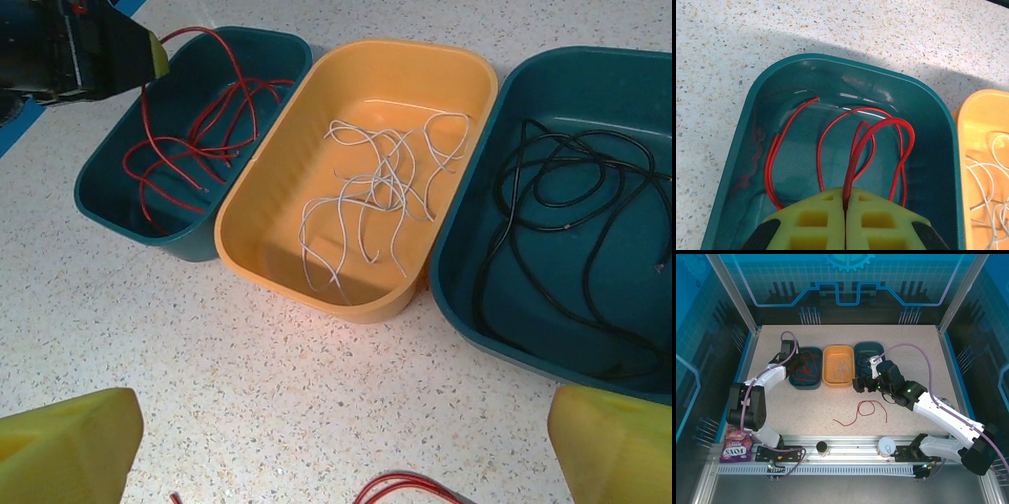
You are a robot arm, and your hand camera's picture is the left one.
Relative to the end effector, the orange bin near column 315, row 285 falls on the left.
